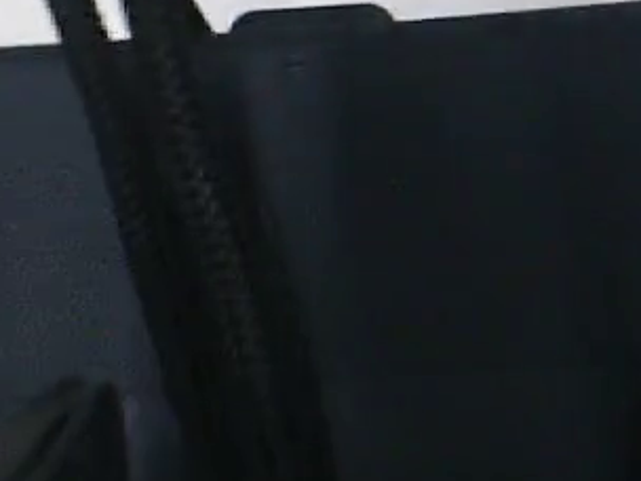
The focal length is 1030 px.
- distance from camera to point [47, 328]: 157 millimeters
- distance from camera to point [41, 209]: 164 millimeters
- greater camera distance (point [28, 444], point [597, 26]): Point [597, 26]
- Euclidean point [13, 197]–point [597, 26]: 97 millimeters
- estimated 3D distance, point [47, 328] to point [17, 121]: 36 millimeters
